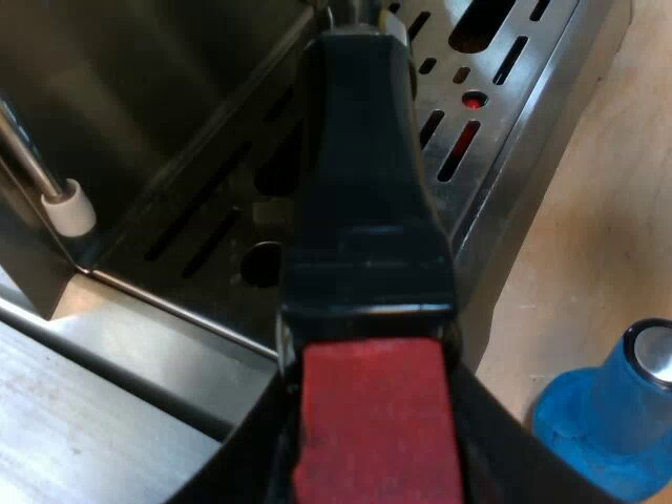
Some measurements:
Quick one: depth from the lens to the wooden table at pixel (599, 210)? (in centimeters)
30.2

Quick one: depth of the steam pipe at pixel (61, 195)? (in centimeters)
19.5

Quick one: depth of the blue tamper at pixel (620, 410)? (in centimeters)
19.6

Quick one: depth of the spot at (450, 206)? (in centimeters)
23.5

